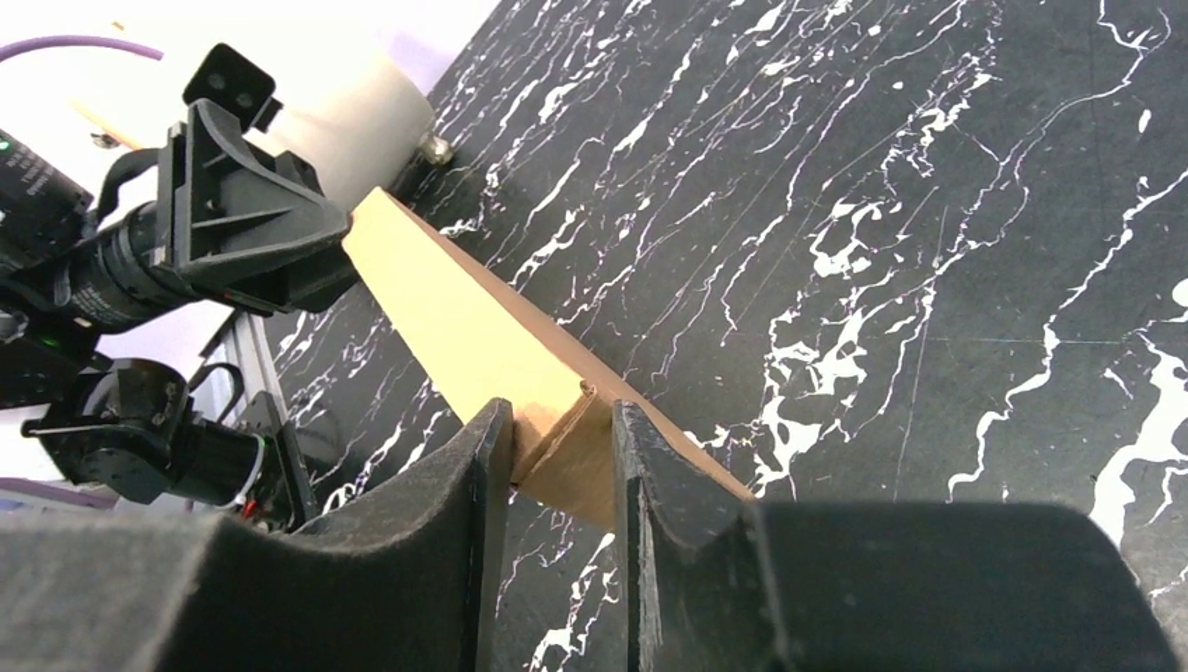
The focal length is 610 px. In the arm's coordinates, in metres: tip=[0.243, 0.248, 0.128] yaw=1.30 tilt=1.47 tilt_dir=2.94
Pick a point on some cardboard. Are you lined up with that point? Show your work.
Cardboard: at (492, 349)
Where the gripper would land if lowered vertically: (563, 414)
Error right in the picture ≈ -0.023 m
Error up in the picture ≈ 0.026 m
Picture right, in the arm's axes = (cos(yaw), sin(yaw)) = (cos(1.30), sin(1.30)) = (0.267, 0.964)
Picture up, in the arm's axes = (-sin(yaw), cos(yaw)) = (-0.964, 0.267)
Move = error right × picture right + error up × picture up = -0.023 × (0.267, 0.964) + 0.026 × (-0.964, 0.267) = (-0.031, -0.015) m
New position = tip + move = (0.243, 0.248) + (-0.031, -0.015) = (0.212, 0.233) m
Length of the move = √((-0.031)² + (-0.015)²) = 0.034 m
Lined up (within 0.02 m)? 0.034 ≥ 0.02, so no
